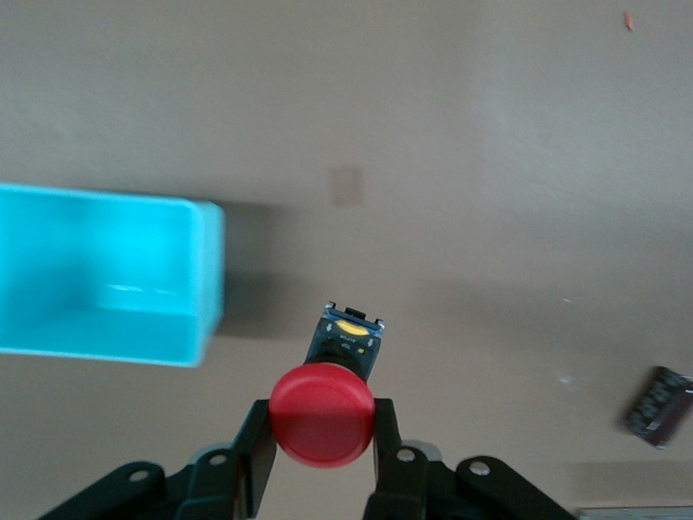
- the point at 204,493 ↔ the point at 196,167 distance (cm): 27
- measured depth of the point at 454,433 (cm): 38
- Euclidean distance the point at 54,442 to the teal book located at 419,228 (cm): Not found.
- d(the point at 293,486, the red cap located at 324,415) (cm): 29
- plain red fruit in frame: No.
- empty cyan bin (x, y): 108,277
